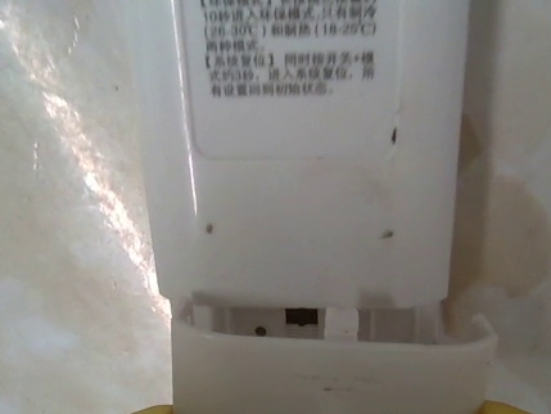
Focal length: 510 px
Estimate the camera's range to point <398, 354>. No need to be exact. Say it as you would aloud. Seventy-nine millimetres.
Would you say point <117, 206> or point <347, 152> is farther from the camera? Point <117, 206>.
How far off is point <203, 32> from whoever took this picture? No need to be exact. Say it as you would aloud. Seventy-seven millimetres.
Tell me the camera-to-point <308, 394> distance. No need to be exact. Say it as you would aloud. Eighty-one millimetres.
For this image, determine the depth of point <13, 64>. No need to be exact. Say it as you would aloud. One hundred one millimetres.
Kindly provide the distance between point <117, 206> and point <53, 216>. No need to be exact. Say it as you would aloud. Fourteen millimetres.
